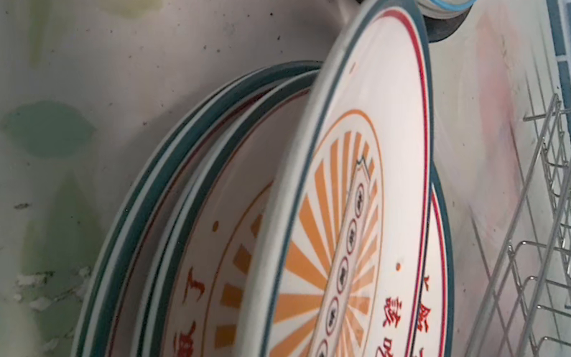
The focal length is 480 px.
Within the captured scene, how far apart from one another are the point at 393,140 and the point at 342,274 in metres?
0.052

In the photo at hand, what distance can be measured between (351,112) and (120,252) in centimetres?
7.5

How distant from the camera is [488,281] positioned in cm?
40.2

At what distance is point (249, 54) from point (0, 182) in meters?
0.106

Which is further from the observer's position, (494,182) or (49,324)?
(494,182)

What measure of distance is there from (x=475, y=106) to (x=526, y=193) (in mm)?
121

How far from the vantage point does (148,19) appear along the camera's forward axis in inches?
6.10

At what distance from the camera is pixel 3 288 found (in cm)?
12.3

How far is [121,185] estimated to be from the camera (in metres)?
0.149

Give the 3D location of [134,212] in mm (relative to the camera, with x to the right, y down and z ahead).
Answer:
(-39, 8, 121)

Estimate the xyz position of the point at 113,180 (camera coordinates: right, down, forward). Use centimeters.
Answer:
(-5.5, 0.1, 14.7)

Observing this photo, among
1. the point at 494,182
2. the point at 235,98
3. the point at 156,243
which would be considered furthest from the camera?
the point at 494,182

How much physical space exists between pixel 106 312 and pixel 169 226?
2.4cm

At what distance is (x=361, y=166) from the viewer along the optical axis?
163mm

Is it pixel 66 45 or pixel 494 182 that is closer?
pixel 66 45

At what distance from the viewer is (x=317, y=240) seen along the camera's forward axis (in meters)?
0.135

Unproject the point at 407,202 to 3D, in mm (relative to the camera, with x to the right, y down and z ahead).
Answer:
(48, 9, 208)

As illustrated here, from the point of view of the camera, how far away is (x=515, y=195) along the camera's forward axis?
452 mm

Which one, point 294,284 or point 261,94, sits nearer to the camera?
point 294,284

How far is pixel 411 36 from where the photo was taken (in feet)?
0.550

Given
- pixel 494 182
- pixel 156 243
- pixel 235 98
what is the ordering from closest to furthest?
pixel 156 243 → pixel 235 98 → pixel 494 182

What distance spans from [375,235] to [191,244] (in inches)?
3.40

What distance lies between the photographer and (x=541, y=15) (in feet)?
1.685
